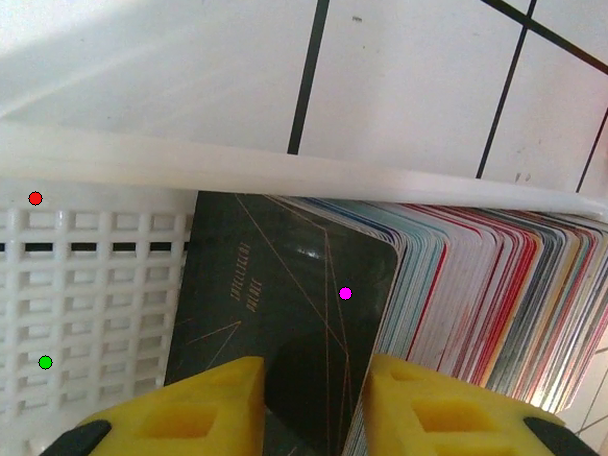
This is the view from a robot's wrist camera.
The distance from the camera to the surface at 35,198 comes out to 94 millimetres.
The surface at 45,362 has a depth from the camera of 107 millimetres.
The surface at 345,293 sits 77 millimetres from the camera.
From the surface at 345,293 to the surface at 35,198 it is 74 millimetres.
